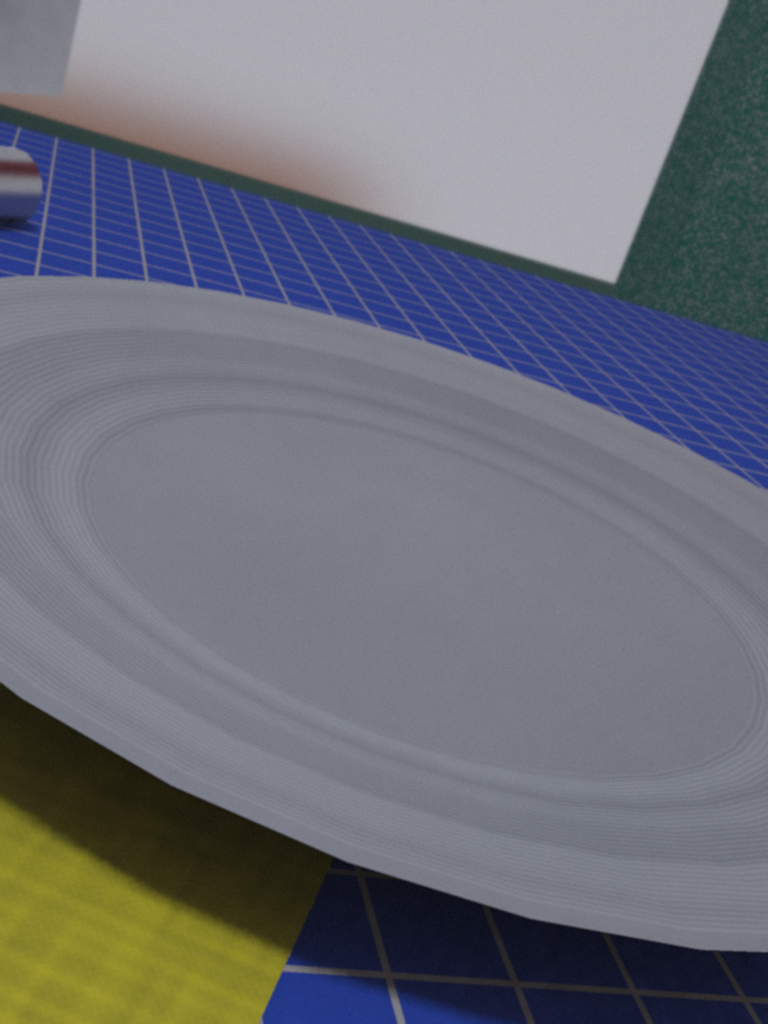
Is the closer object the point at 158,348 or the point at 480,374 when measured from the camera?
the point at 158,348

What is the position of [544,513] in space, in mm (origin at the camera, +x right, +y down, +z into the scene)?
(44, 0, 324)

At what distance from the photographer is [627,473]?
354 millimetres

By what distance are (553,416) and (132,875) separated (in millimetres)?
245

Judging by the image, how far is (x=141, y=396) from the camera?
11.77 inches

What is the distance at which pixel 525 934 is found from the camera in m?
0.172

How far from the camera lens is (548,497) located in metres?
0.337

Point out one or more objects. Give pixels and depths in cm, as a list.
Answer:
- plate (390, 603): 24.5 cm

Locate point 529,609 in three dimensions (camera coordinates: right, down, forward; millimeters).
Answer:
(32, 22, 264)

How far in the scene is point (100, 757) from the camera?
0.177 m

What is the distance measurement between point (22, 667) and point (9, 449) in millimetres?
93

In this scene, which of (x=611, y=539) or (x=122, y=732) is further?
(x=611, y=539)

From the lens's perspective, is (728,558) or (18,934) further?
(728,558)

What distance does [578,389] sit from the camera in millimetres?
486

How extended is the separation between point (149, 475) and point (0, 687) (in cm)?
8.7

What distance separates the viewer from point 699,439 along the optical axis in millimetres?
475

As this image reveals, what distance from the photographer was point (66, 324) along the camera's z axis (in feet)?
1.001

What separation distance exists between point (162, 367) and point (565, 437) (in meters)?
0.126
